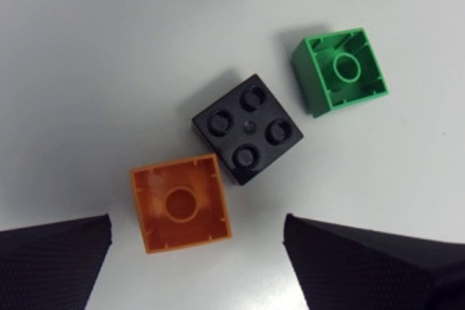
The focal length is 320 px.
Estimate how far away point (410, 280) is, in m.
0.044
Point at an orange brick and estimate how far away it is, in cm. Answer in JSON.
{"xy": [176, 186], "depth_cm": 11.8}
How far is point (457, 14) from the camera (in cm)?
15.0
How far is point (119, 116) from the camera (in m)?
0.135
